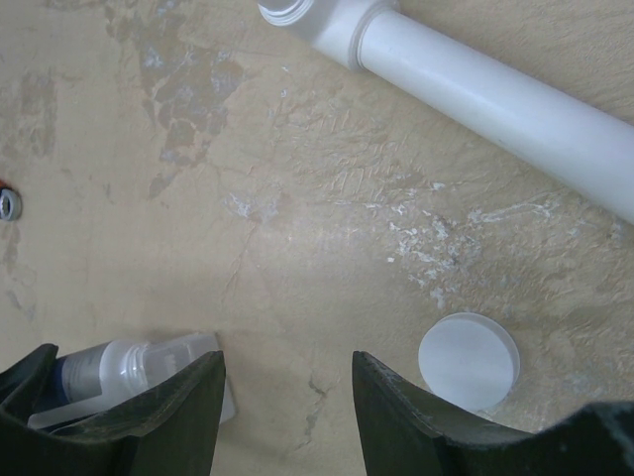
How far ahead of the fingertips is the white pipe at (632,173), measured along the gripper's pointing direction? about 2.6 centimeters
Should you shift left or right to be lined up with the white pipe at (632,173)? right
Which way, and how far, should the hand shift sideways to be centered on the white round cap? right by 7.7 centimeters
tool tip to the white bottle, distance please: about 15.1 centimeters
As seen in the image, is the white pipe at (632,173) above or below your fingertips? above
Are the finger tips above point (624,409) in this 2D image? yes
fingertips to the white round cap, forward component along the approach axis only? about 1.5 centimeters
